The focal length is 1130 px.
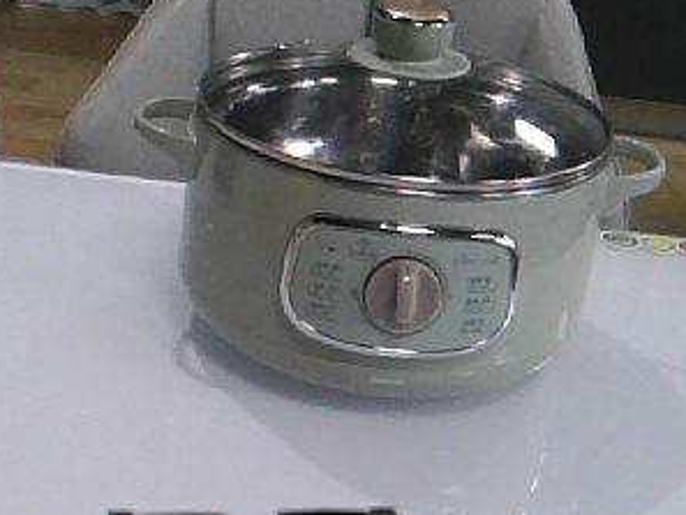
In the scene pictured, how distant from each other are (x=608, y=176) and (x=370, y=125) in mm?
134

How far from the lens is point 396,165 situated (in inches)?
23.92

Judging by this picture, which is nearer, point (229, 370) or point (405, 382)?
point (405, 382)

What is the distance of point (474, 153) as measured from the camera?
24.34 inches

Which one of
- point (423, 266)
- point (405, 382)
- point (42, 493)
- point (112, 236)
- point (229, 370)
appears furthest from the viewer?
point (112, 236)

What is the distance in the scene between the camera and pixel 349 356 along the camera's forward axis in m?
0.600

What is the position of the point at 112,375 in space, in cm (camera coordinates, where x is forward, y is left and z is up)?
(63.6, 13.1, -6.7)

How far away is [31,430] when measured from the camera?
22.82 inches

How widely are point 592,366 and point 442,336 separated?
0.162 meters

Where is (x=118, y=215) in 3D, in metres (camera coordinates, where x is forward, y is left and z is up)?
(0.821, 0.164, 0.031)

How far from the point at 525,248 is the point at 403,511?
0.149 metres

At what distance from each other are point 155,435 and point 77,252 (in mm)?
214

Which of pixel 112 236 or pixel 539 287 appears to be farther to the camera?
pixel 112 236

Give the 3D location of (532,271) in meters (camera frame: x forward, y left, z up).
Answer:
(0.607, -0.098, -0.007)

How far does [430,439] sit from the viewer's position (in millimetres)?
621

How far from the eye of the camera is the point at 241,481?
566mm

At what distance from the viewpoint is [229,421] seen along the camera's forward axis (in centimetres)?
61.0

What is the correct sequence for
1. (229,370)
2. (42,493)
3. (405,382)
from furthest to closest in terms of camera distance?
(229,370), (405,382), (42,493)

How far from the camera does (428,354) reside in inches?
23.44

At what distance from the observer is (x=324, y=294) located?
58.5 centimetres

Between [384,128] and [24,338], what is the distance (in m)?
0.244

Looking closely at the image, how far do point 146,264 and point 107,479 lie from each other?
0.233 meters
